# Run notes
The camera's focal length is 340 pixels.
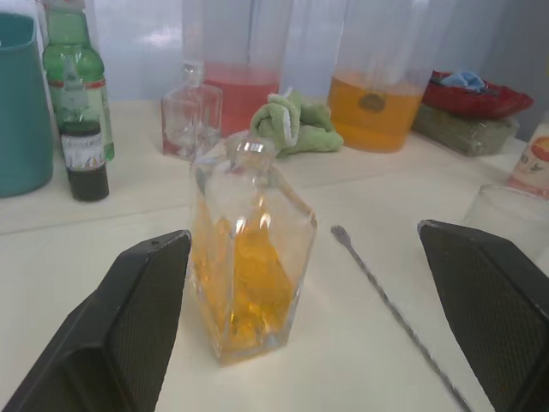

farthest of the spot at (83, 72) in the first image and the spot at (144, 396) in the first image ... The spot at (83, 72) in the first image
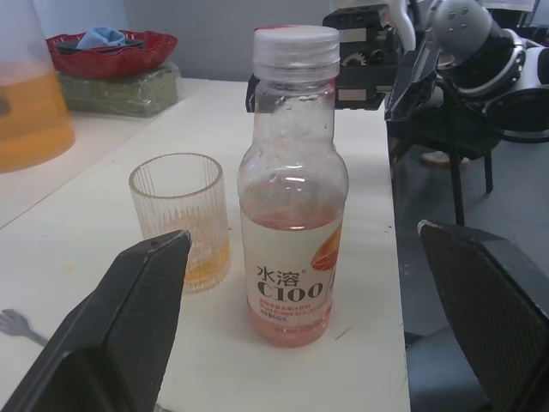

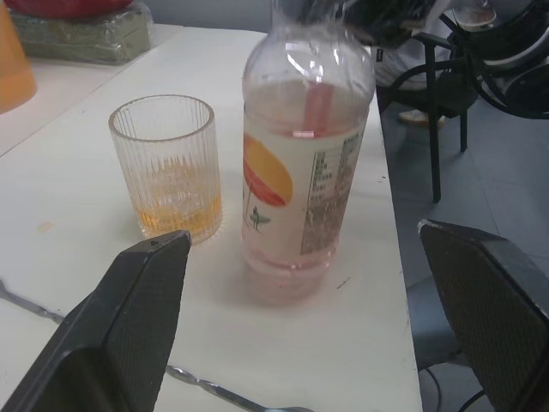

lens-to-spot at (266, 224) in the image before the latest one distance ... 7.1 in
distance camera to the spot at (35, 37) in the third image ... 19.3 in
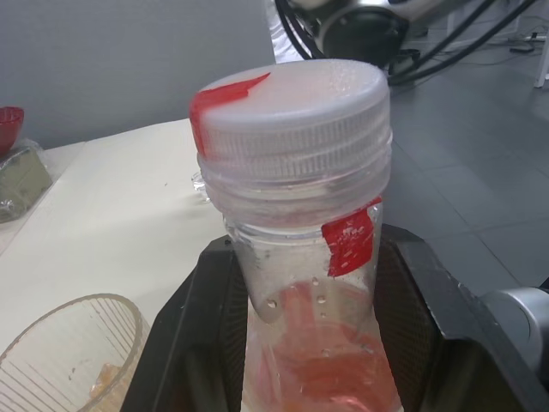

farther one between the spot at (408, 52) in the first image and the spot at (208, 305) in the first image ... The spot at (408, 52) in the first image
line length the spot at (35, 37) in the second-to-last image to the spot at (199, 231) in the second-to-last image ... 18.4 in
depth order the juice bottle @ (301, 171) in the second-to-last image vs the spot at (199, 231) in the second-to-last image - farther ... The spot at (199, 231) in the second-to-last image
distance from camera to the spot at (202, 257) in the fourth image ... 2.9 in
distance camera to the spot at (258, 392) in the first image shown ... 8.2 in
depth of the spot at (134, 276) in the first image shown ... 2.7 in
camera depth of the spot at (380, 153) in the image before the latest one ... 14.4 in
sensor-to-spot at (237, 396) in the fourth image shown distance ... 2.8 in
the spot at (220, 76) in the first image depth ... 18.1 in
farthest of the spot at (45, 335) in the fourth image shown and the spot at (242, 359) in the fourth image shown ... The spot at (45, 335) in the fourth image shown
